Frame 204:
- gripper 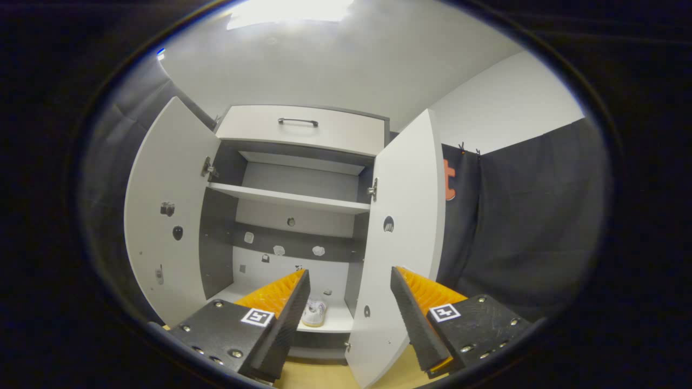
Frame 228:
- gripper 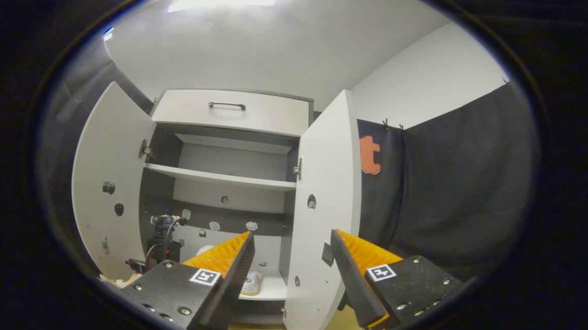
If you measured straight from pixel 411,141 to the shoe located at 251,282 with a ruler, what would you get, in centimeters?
~124.2 centimeters
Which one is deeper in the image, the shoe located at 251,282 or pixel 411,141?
Pixel 411,141
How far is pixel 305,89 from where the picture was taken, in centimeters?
~197.3 centimeters
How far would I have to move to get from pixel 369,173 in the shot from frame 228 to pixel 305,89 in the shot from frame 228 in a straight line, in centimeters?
~164.3 centimeters
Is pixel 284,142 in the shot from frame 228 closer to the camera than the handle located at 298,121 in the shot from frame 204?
No
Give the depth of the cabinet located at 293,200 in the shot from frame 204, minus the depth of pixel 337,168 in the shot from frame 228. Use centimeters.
19.4 centimeters
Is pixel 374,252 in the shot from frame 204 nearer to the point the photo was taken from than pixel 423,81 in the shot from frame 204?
Yes
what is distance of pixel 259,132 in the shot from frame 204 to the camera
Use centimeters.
~40.5 centimeters
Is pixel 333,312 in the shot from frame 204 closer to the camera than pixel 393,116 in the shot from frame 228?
Yes
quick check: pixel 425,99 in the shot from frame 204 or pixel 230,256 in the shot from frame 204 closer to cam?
Pixel 230,256 in the shot from frame 204
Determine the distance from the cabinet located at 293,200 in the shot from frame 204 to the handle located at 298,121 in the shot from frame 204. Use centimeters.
~25.2 centimeters
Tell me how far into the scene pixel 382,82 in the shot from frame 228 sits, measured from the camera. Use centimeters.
~131.0 centimeters
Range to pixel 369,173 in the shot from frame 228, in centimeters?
~87.9 centimeters
